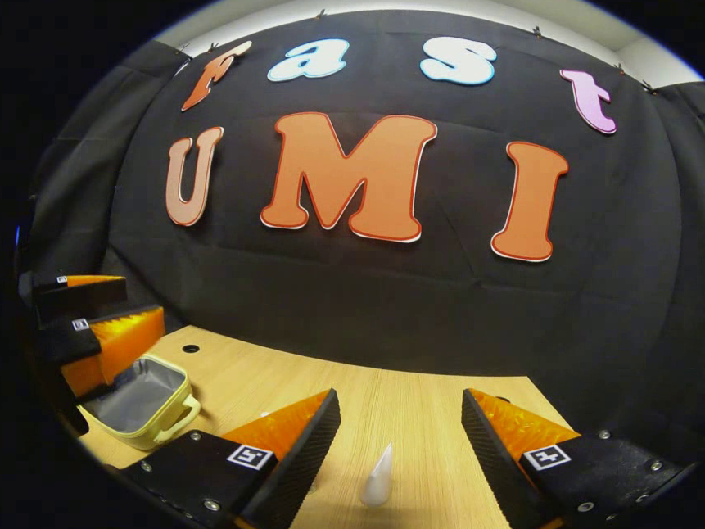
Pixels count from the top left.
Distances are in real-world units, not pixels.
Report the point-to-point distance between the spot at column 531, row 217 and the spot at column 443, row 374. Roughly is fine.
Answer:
0.50 meters
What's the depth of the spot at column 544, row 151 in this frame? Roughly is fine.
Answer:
0.43 meters
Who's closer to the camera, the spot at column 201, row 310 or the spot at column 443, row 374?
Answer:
the spot at column 443, row 374
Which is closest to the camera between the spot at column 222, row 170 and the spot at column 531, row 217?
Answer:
the spot at column 531, row 217
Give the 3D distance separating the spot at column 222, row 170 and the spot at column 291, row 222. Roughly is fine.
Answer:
0.28 meters
